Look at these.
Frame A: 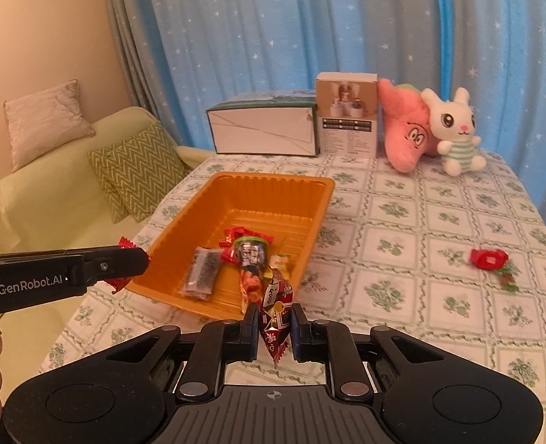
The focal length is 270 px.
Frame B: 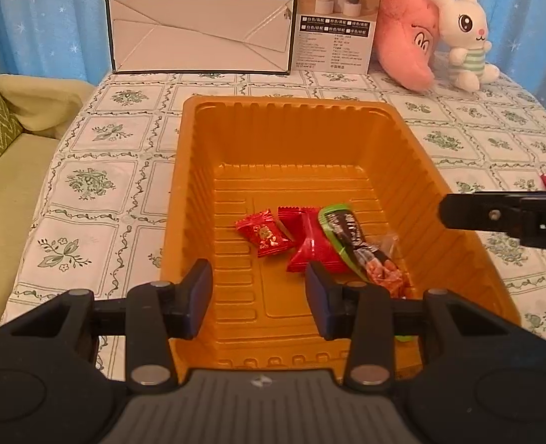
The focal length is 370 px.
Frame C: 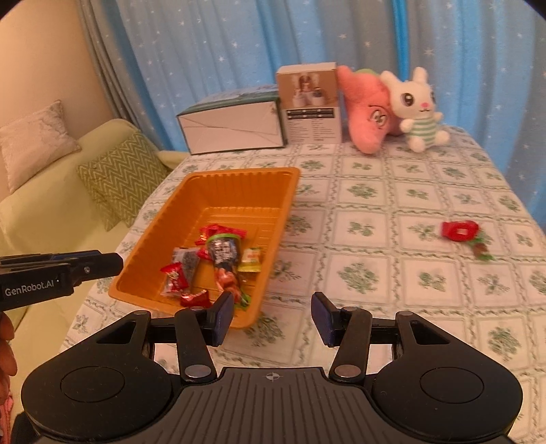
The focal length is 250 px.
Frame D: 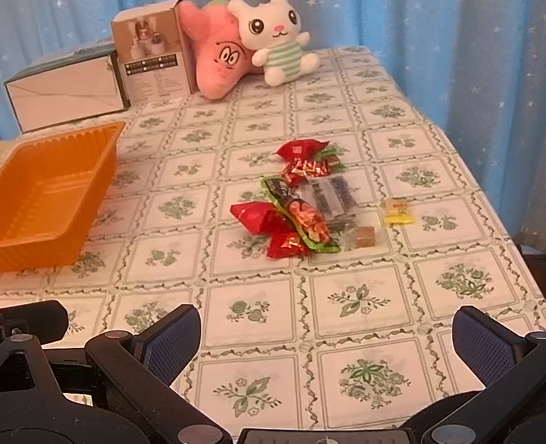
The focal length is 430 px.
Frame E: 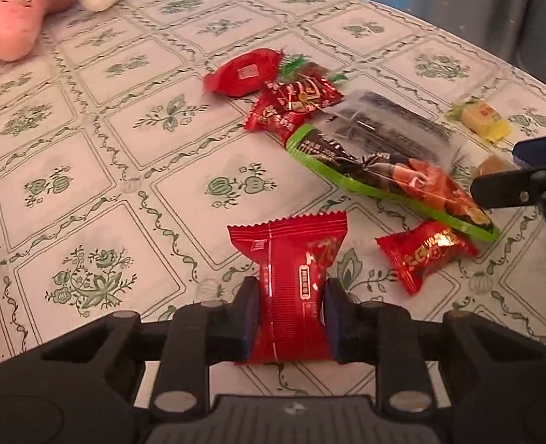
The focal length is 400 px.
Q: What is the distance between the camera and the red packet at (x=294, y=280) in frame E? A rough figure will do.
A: Maybe 14 cm.
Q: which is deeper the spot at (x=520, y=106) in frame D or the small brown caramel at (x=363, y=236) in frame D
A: The spot at (x=520, y=106) in frame D is further.
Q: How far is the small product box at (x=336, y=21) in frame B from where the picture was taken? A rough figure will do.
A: Maybe 50 cm.
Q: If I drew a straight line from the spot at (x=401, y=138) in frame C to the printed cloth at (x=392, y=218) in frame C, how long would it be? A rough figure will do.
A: Somewhere around 31 cm.
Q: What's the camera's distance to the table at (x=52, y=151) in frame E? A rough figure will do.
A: It's about 26 cm away.
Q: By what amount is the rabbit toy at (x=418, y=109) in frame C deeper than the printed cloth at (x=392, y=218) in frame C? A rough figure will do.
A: 6 cm.
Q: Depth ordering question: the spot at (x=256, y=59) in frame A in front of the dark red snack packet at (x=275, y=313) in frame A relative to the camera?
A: No
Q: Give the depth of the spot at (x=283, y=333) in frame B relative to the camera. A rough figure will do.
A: The depth is 25 cm.
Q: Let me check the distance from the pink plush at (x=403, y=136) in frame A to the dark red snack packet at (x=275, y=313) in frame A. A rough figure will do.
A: They're about 53 cm apart.
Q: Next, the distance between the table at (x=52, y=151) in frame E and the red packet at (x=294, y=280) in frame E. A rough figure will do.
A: The distance is about 21 cm.
